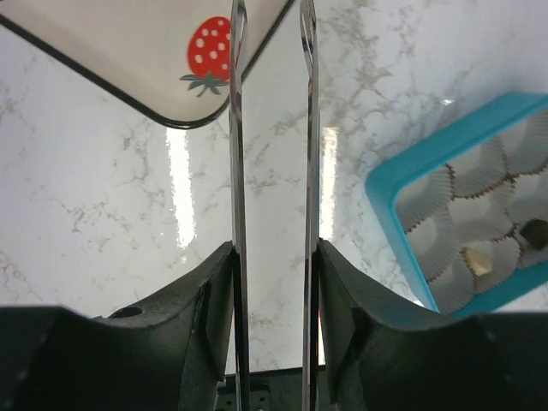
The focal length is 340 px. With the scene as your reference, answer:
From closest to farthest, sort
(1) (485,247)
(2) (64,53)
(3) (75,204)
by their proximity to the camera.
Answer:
(2) (64,53) < (3) (75,204) < (1) (485,247)

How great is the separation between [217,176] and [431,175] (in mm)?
203

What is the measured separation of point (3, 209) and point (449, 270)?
0.446 m

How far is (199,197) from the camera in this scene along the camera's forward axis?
0.322 meters

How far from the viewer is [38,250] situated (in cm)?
31.6

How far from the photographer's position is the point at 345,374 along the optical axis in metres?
0.083

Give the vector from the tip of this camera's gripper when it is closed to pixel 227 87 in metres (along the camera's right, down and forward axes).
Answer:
(-0.042, -0.118, 0.131)

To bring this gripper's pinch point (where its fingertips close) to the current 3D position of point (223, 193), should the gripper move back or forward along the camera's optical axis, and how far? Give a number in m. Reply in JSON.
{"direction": "forward", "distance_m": 0.174}

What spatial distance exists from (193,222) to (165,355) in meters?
0.281

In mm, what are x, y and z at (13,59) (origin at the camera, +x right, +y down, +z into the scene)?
(-210, -117, 263)

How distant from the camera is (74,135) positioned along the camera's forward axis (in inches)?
11.32

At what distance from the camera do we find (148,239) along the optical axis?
0.328m

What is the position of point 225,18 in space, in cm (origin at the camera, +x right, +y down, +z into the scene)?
(-4.3, -15.3, 27.1)

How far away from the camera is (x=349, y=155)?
329mm

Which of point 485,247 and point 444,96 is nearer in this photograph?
point 444,96

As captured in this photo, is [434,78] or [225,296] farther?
[434,78]

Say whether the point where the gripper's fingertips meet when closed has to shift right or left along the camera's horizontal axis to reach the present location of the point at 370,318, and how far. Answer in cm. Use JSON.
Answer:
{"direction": "right", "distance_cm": 2.0}

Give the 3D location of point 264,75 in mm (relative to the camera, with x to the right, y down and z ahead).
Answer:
(-13, -115, 293)

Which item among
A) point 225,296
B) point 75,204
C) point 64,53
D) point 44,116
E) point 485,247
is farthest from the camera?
point 485,247

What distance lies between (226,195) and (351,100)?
0.148m

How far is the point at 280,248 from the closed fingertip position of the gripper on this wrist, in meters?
0.205

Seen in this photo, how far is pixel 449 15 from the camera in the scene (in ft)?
0.978

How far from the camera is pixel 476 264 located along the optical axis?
0.364 m

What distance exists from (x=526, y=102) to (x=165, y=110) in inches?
12.31

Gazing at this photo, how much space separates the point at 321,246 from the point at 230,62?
0.675 feet

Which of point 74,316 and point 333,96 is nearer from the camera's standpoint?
point 74,316

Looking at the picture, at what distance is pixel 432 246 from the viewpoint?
1.153 ft
